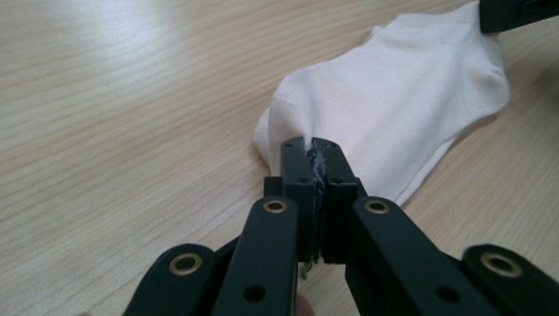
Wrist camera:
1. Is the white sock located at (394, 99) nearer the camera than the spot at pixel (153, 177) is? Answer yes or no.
No
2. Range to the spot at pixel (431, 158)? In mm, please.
That's 154 millimeters.
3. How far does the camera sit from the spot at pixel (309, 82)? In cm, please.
Roughly 12.1 centimeters from the viewpoint.
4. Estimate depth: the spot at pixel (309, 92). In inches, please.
Depth: 4.5 inches.
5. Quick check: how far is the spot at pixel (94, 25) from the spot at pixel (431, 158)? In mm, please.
approx 205 millimeters
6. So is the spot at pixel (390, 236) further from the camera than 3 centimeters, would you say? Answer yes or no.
Yes
